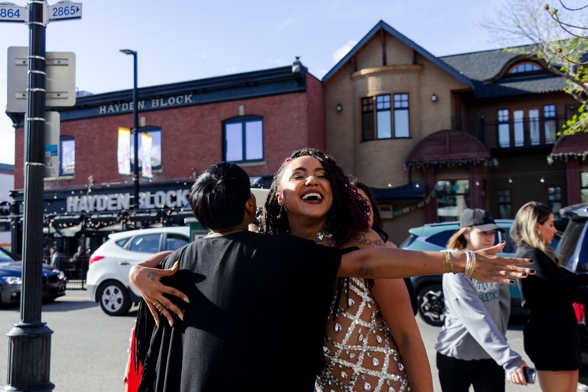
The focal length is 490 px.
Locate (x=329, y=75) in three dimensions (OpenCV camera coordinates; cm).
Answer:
(134, -459, 1870)

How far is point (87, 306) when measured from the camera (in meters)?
11.1

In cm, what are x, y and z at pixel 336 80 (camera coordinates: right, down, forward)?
(165, -448, 1898)

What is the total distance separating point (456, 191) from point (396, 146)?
262 centimetres

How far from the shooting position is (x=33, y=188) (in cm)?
417

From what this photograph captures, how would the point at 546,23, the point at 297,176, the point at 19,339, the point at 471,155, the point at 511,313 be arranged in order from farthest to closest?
the point at 471,155 → the point at 546,23 → the point at 511,313 → the point at 19,339 → the point at 297,176

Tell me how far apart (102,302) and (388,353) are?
8917mm

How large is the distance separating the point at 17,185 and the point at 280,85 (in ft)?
43.7

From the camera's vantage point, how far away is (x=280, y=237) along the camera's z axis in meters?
1.74

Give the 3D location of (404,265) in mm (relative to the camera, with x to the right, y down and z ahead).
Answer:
(384, 241, 1707)

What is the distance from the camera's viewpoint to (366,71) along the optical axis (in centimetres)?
1803

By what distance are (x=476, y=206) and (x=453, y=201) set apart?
0.78 m

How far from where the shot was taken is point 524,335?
327 cm

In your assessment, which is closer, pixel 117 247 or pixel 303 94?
pixel 117 247

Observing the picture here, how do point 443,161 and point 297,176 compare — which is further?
point 443,161

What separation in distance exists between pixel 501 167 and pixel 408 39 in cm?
644

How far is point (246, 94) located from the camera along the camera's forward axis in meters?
18.4

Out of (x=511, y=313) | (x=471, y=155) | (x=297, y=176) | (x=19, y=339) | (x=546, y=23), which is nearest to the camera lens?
(x=297, y=176)

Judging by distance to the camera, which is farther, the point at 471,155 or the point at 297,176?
the point at 471,155

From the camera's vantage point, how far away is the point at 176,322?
5.88 feet

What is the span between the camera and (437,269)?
1.73m

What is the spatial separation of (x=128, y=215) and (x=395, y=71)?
10918mm

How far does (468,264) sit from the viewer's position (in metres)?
1.70
